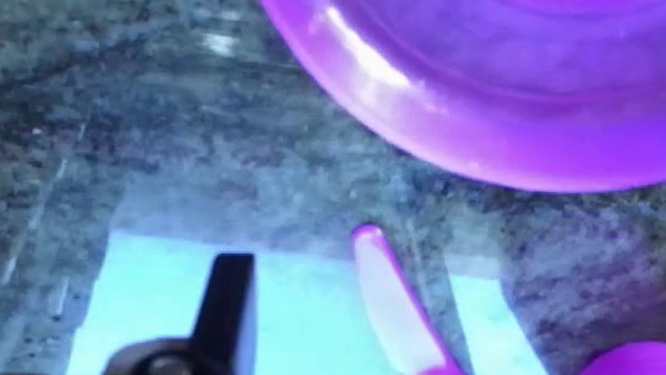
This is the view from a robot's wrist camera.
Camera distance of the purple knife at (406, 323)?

Approximately 343 mm.

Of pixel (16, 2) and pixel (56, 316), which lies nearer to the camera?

Pixel (16, 2).

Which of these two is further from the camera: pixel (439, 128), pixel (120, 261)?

Pixel (120, 261).

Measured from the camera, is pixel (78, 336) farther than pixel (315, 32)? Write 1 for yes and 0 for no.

1

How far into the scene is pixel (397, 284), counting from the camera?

Approximately 333 mm.

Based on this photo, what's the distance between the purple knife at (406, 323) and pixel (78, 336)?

Approximately 128 mm.

